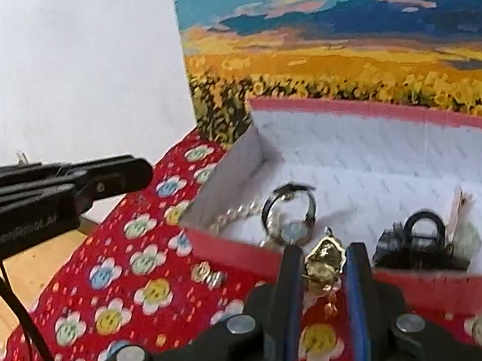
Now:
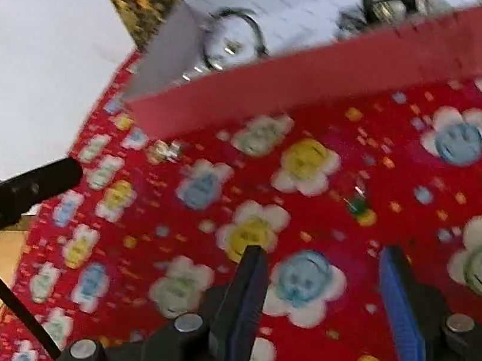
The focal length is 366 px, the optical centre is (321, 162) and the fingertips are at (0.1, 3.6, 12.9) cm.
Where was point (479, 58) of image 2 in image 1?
[475, 305]
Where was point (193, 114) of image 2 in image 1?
[239, 260]
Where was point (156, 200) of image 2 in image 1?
[190, 315]
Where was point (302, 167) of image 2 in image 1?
[315, 344]
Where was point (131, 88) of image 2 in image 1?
[191, 204]
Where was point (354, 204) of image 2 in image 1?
out of view
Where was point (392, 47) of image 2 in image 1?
[412, 285]
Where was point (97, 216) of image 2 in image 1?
[132, 299]
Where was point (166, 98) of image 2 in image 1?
[219, 241]
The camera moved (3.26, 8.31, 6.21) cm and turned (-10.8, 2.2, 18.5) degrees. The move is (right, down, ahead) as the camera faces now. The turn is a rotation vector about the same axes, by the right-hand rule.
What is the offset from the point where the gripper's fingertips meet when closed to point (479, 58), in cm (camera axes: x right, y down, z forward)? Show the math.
Match in image 1: (475, 305)
Lens distortion: too large to triangulate
Depth by eye ≈ 20.0 cm
Right of the camera ≈ 9.5 cm
Down from the camera ≈ -6.3 cm
From the fingertips = (right, down, depth) - fingertips = (9.5, -6.3, 20.0) - (0.1, 3.6, 12.9) = (9.4, -9.9, 7.1) cm
Between the fingers? no
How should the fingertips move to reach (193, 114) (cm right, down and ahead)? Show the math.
Match in image 1: (239, 260)
Lens distortion: too large to triangulate
Depth by eye ≈ 25.5 cm
Right of the camera ≈ -9.4 cm
Down from the camera ≈ -3.5 cm
From the fingertips = (right, down, depth) - fingertips = (-9.4, -3.5, 25.5) - (0.1, 3.6, 12.9) = (-9.5, -7.1, 12.6) cm
Between the fingers? no
